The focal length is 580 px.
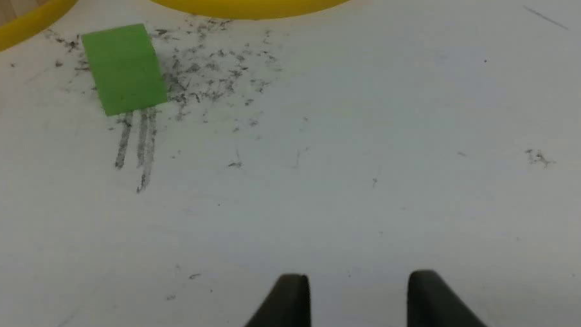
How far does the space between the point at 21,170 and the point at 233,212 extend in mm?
114

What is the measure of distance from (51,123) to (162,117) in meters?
0.060

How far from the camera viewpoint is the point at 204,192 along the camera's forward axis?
0.966 ft

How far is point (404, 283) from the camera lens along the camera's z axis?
25.1cm

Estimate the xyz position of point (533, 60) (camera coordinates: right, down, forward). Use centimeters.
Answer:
(15.8, -6.7, 36.9)

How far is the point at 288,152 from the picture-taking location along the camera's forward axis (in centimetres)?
31.3

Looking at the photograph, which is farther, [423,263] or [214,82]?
[214,82]

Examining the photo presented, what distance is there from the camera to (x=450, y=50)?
1.246ft

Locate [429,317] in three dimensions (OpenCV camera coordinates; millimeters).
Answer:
(22, 25, 93)

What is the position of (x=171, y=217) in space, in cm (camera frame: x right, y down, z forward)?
(-5.6, 2.6, 28.3)

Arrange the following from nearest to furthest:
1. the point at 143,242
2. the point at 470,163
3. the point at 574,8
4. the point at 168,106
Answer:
the point at 143,242, the point at 470,163, the point at 168,106, the point at 574,8

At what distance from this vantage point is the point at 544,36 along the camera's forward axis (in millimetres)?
389

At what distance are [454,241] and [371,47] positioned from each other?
164 millimetres

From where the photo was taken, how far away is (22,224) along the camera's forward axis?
284mm

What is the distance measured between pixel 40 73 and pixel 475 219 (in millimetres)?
272

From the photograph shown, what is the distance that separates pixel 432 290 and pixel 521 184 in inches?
8.24

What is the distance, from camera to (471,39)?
38.9 centimetres

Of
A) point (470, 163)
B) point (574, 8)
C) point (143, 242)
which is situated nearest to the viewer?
point (143, 242)

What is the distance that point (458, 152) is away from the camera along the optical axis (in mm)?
309

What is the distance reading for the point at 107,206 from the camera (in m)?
0.290

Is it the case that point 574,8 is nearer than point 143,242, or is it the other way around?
point 143,242

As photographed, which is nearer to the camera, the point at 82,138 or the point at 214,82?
the point at 82,138

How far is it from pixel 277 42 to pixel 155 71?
93 mm
